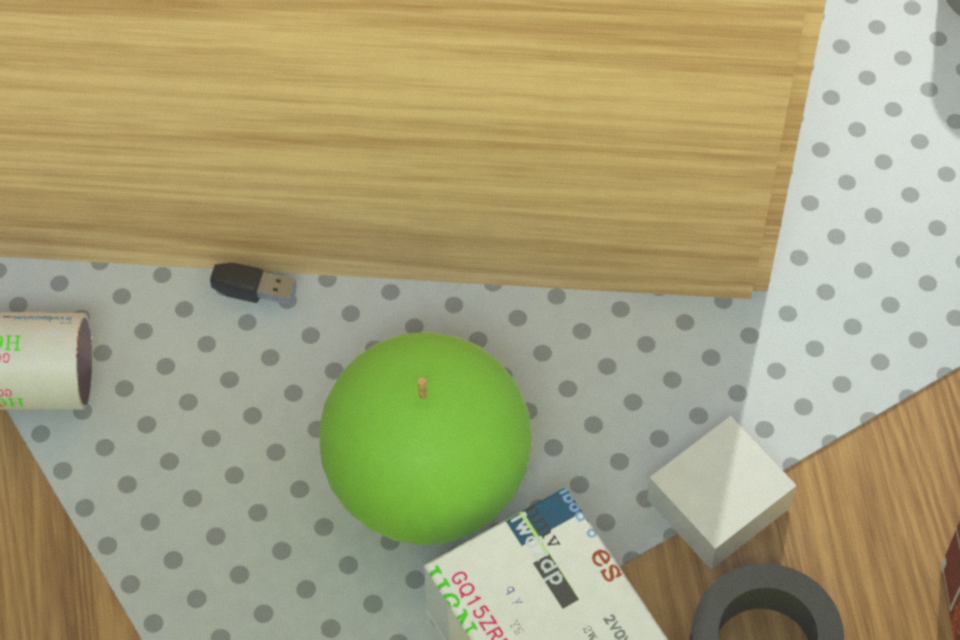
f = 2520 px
the plug at (251, 283) observed depth: 0.877 metres
the block at (720, 492) depth estimate: 0.831 metres
the spot at (52, 78) or the spot at (920, 109) nearer camera: the spot at (52, 78)
depth to the spot at (420, 539): 0.812 metres
the spot at (50, 164) depth value: 0.835 metres
